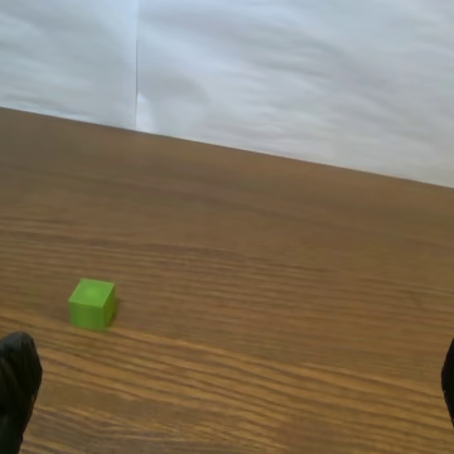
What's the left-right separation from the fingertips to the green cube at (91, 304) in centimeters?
11.2 centimetres left.
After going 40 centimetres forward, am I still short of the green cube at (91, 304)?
Nope.
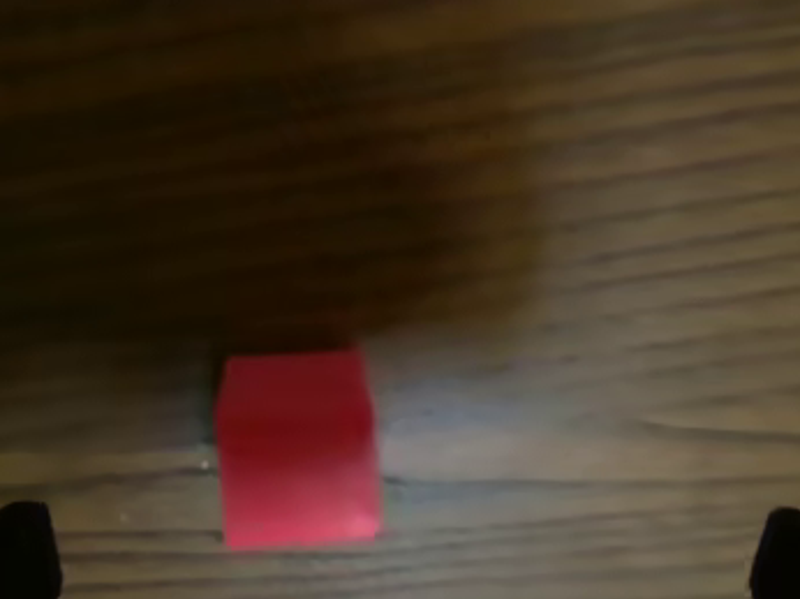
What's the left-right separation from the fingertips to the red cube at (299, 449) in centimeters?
1.7 centimetres left.
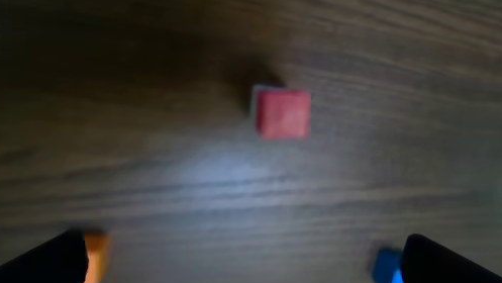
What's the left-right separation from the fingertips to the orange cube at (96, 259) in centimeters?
10.1 centimetres left.
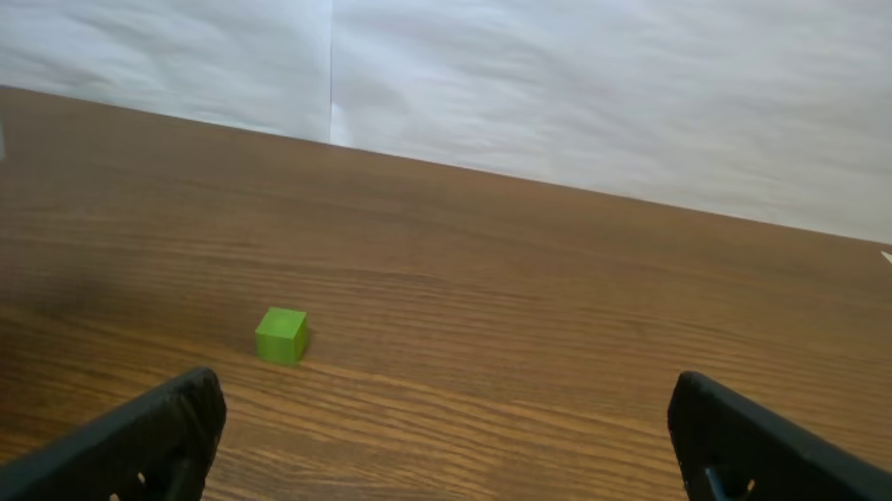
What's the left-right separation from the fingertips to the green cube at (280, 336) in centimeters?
11.2 centimetres left.
